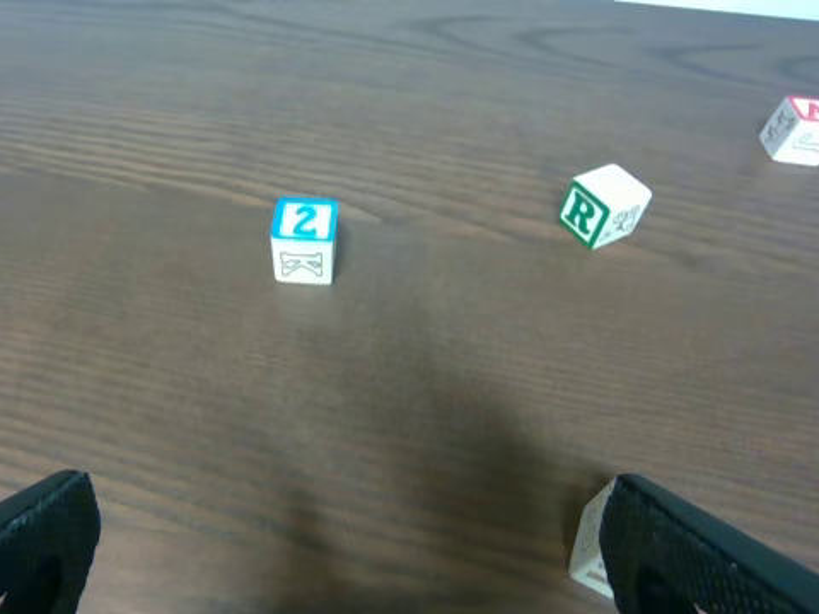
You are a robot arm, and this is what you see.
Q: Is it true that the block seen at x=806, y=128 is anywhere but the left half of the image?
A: Yes.
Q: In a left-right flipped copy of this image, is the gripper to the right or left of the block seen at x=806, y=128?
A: Right.
